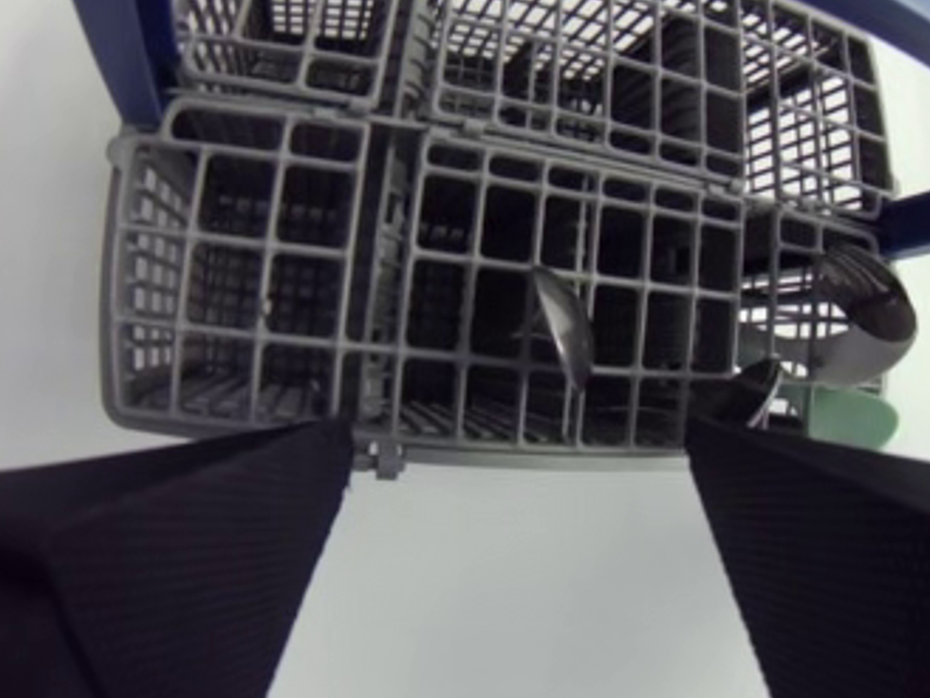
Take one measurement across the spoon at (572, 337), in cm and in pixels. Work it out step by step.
Real size ≈ 2.6 cm
Endpoints: (548, 270), (587, 379)
Size in pixels = √((587 - 548)² + (379 - 270)²) = 116 px
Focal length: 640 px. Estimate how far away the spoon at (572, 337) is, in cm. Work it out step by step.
Distance from the camera = focal length × real size / size in pixels = 640 × 2.6 / 116 = 14.3 cm
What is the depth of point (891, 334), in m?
0.15
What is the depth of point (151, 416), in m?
0.12
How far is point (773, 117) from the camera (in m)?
0.17
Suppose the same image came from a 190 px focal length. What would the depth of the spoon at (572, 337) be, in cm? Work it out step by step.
Distance from the camera = focal length × real size / size in pixels = 190 × 2.6 / 116 = 4.3 cm
